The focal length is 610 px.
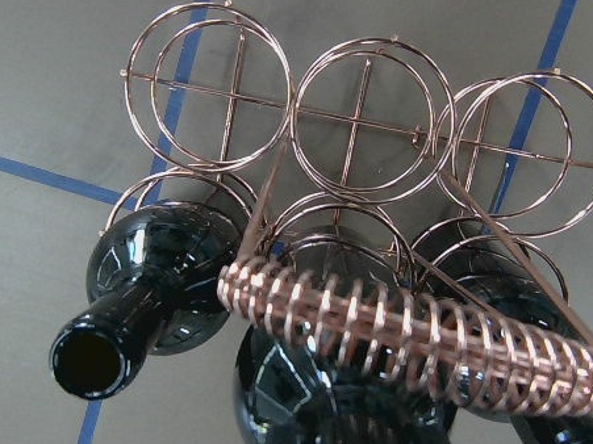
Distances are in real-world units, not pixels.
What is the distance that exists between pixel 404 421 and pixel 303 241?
0.722ft

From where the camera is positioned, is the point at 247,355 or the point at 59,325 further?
the point at 59,325

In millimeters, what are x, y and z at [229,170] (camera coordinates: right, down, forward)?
(-45, -35, 409)

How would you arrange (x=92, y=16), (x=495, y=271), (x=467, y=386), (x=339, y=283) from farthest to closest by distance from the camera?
1. (x=92, y=16)
2. (x=495, y=271)
3. (x=339, y=283)
4. (x=467, y=386)

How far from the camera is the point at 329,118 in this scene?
0.43 metres

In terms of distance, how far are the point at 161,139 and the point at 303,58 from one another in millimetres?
116

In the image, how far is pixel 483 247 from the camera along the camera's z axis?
1.174 feet

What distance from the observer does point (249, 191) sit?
0.41m

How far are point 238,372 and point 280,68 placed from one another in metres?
0.28

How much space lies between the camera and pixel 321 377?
0.16 m

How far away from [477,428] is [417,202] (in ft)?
0.61

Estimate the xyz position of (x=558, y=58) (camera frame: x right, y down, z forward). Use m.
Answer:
(0.180, -0.113, 0.415)

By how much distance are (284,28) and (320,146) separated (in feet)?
0.28

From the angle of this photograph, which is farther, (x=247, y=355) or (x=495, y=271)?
(x=495, y=271)

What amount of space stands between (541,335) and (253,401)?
0.09 meters

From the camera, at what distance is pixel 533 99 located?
0.42m

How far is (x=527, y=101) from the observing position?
42.1 centimetres

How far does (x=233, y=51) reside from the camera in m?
0.42

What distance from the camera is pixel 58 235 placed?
1.481ft

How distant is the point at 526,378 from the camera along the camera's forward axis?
0.12 metres

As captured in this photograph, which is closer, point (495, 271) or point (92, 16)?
point (495, 271)

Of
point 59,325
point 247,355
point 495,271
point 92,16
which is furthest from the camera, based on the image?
point 59,325

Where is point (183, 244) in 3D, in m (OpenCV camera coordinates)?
(-0.051, 0.011, 0.278)
